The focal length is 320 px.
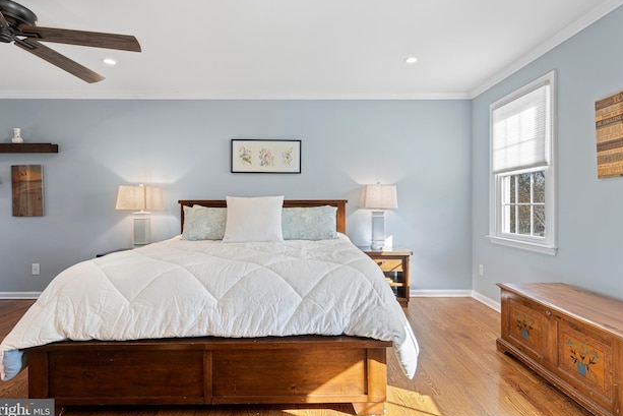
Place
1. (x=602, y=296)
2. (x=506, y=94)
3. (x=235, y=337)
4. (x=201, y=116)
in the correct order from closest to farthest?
(x=235, y=337) < (x=602, y=296) < (x=506, y=94) < (x=201, y=116)

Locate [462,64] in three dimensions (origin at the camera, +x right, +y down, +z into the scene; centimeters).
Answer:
(143, -136, 303)

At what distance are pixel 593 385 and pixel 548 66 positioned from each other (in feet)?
7.71

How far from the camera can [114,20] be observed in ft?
7.41

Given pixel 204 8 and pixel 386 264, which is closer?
pixel 204 8

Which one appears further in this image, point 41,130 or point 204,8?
point 41,130

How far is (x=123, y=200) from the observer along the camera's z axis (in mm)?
3438

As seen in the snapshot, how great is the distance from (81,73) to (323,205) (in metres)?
2.45

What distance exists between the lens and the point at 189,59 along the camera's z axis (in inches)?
114

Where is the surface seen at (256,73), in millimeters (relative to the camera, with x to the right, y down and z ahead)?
(-553, -1352, 3210)

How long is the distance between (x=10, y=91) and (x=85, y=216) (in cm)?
164

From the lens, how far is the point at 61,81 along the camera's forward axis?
3394 millimetres

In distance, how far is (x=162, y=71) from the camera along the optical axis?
10.3ft

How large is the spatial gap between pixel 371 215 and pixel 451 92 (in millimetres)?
1720

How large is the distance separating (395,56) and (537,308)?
225cm

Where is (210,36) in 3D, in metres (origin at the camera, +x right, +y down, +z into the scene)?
(-0.78, -1.34, 2.48)

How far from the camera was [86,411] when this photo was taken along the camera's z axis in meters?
1.75

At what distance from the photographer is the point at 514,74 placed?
10.1 feet

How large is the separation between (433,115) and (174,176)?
10.5 ft

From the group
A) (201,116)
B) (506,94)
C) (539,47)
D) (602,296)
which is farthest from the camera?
(201,116)

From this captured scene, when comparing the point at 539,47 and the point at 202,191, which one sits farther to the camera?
the point at 202,191

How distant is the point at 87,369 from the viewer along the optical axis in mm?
1667

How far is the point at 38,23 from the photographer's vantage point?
7.39 ft
